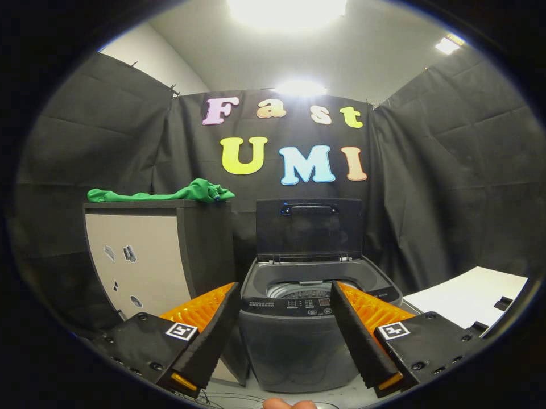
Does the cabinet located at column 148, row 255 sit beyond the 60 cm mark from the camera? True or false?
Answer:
False.
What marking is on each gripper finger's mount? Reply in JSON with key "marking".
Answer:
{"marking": "black and white square tag"}
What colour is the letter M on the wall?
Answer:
Light blue
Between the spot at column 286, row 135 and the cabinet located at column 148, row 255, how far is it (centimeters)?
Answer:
123.4
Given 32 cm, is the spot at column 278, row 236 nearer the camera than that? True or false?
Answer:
False.
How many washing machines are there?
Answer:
Just one
